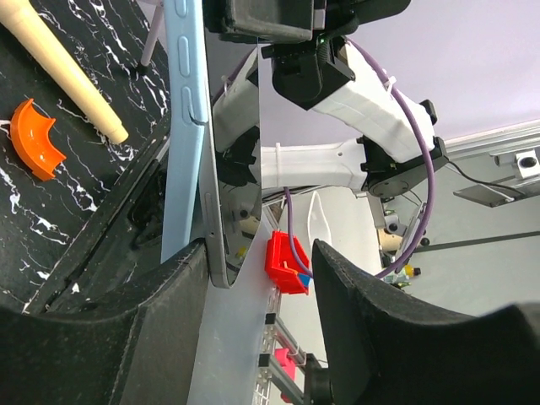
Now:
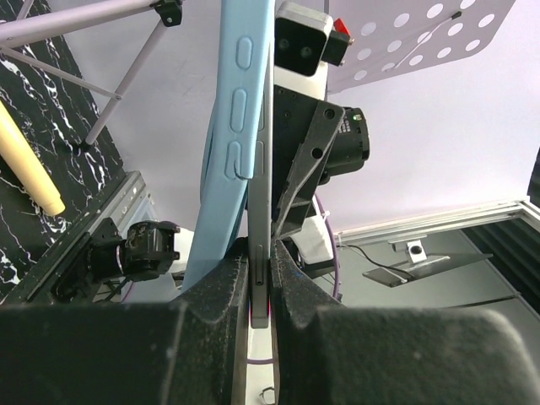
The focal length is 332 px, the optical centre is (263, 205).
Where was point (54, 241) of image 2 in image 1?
[124, 169]
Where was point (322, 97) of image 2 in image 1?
out of view
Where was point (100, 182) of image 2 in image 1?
[163, 107]
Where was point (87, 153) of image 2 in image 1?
[145, 77]
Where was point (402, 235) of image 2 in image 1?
[509, 145]
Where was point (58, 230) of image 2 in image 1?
[126, 158]
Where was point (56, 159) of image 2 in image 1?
[114, 85]
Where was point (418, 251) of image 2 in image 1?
[531, 163]
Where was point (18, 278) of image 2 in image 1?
[95, 206]
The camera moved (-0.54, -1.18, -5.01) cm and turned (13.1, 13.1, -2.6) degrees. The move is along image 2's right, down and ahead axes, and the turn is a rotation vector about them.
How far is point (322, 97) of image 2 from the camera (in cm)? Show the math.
Same point in image 1: out of view, so can't triangulate
Estimated depth ≈ 27.2 cm
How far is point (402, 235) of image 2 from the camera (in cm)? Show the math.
Same point in image 1: (509, 145)
Lens distortion: small
With the camera's turn undone = (509, 145) rotated by (-13.1, -13.1, 2.6) degrees = (406, 233)
Parallax in x = 406 - 402 = 4 px, too small to triangulate
Estimated depth ≈ 85.2 cm
